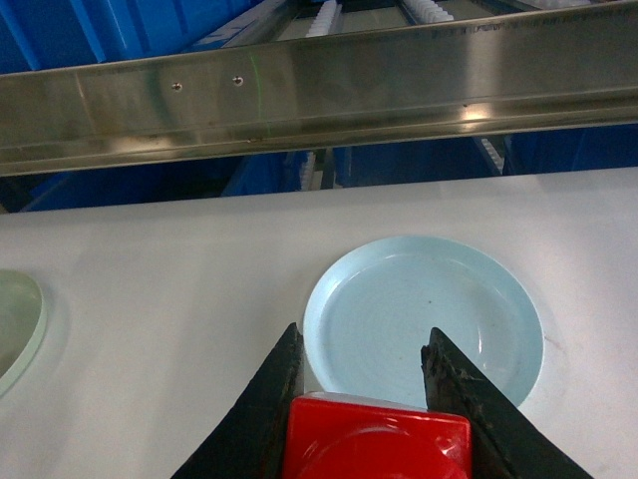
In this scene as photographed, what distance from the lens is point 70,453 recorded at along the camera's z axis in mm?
299

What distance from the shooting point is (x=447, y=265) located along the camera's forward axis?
370mm

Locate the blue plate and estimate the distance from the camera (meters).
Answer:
(425, 319), 0.335 meters

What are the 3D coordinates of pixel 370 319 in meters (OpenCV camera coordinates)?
(0.038, 0.062, 0.342)

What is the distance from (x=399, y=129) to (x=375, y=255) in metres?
0.124

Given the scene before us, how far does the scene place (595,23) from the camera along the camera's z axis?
12.13 inches

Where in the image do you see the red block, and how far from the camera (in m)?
(377, 440), 0.064 m

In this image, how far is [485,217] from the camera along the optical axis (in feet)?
1.356

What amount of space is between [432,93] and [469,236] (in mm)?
142

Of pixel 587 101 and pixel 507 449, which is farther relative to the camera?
pixel 587 101

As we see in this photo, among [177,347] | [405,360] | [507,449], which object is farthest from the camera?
[177,347]

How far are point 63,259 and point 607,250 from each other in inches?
22.15

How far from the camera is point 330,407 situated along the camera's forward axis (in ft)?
0.231

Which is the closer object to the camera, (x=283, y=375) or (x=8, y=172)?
(x=283, y=375)

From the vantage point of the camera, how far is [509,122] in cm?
37.5

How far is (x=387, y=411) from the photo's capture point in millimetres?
70

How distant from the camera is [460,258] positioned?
367 millimetres

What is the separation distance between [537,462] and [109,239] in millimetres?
492

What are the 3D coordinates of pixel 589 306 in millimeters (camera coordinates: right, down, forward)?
(218, 49, 328)
